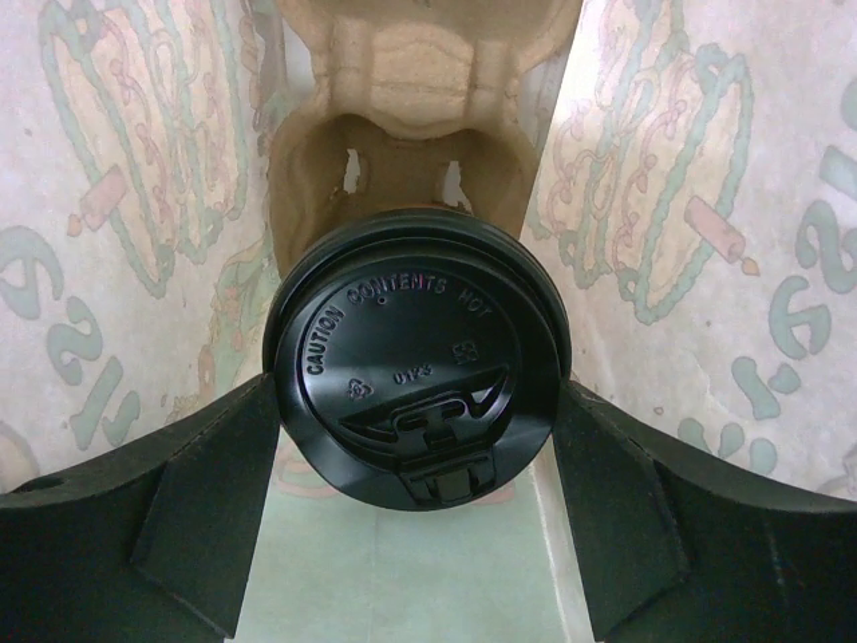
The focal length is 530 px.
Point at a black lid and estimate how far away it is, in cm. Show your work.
Location: (418, 347)
Edge pixels: (373, 217), (468, 500)
Span in pixels = √((468 - 373)² + (500 - 217)²) = 299 px
Physical span ≈ 8.0 cm
Depth = focal length · physical span / span in pixels = 530 · 8.0 / 299 = 14.2 cm
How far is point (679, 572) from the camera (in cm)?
7.3
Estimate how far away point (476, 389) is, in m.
0.140
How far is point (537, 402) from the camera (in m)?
0.141
